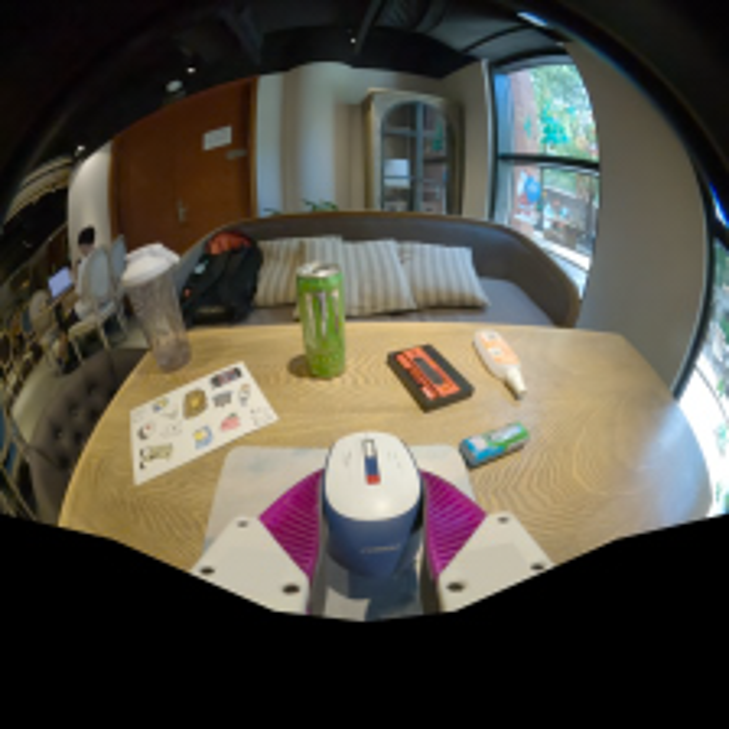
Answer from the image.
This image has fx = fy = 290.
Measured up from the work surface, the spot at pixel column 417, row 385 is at 0.015 m.
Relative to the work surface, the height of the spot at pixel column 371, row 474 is 0.144 m.
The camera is 0.259 m above the work surface.
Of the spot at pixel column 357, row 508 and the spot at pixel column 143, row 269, the spot at pixel column 143, row 269 is higher.
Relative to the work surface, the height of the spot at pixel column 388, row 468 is 0.144 m.
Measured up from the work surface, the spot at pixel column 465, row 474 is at 0.000 m.
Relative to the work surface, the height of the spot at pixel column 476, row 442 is 0.022 m.
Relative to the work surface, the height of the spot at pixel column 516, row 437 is 0.020 m.
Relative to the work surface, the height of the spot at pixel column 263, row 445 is 0.000 m.
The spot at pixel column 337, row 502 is 0.144 m above the work surface.
